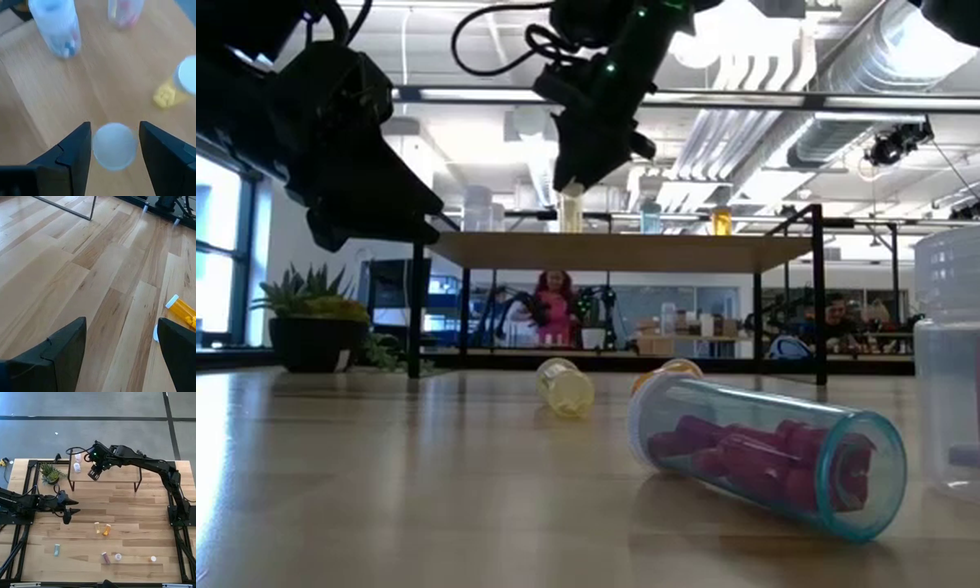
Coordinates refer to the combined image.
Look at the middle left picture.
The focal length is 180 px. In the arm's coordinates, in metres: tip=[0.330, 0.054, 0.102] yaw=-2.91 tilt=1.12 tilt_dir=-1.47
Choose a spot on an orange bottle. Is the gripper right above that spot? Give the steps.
Orange bottle: pixel (186, 311)
Where the gripper would land: (91, 385)
Error right in the picture ≈ 0.141 m
Error up in the picture ≈ 0.113 m
Picture right, in the arm's axes = (cos(yaw), sin(yaw)) = (cos(-2.91), sin(-2.91)) = (-0.973, -0.230)
Picture up, in the arm's axes = (-sin(yaw), cos(yaw)) = (0.230, -0.973)
Move = error right · picture right + error up · picture up = 0.141 · (-0.973, -0.230) + 0.113 · (0.230, -0.973) = (-0.111, -0.142) m
Goal = tip + move = (0.330, 0.054) + (-0.111, -0.142) = (0.219, -0.088) m
Length of the move = √((-0.111)² + (-0.142)²) = 0.180 m
Lined up (within 0.02 m)? 0.180 ≥ 0.02, so no
